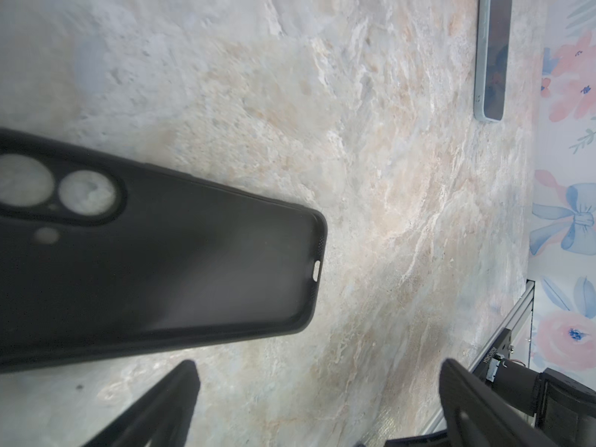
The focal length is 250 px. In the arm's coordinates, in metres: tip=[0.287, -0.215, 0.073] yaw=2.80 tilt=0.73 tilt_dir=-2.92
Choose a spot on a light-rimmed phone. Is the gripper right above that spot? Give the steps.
Light-rimmed phone: pixel (491, 62)
Going straight down, the gripper lands at: (249, 315)
Offset right in the image ≈ 0.304 m
Offset up in the image ≈ 0.215 m
Image right, in the arm's axes = (cos(yaw), sin(yaw)) = (cos(2.80), sin(2.80)) = (-0.942, 0.335)
Image up, in the arm's axes = (-sin(yaw), cos(yaw)) = (-0.335, -0.942)
Move = offset right × image right + offset up × image up = 0.304 × (-0.942, 0.335) + 0.215 × (-0.335, -0.942) = (-0.358, -0.101) m
Target = tip + move = (0.287, -0.215) + (-0.358, -0.101) = (-0.071, -0.316) m
Length of the move = √((-0.358)² + (-0.101)²) = 0.372 m
Lined up (within 0.02 m)? 0.372 ≥ 0.02, so no
